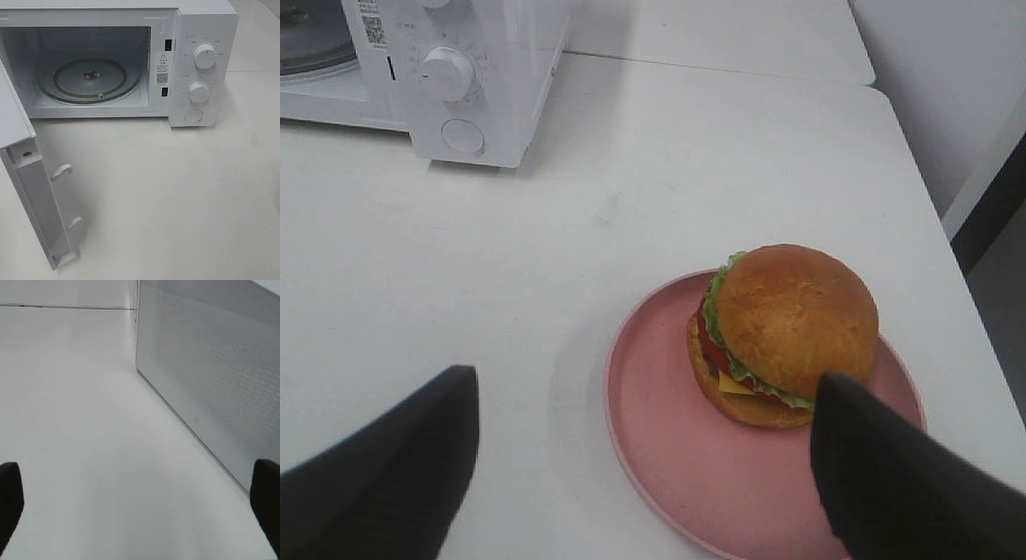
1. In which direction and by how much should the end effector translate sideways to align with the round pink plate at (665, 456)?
Right 1.1 centimetres.
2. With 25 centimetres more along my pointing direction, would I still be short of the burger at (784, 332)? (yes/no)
No.
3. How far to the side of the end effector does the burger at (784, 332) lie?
Right 7.7 centimetres.
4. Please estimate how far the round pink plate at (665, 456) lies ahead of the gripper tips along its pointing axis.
About 18.7 centimetres.
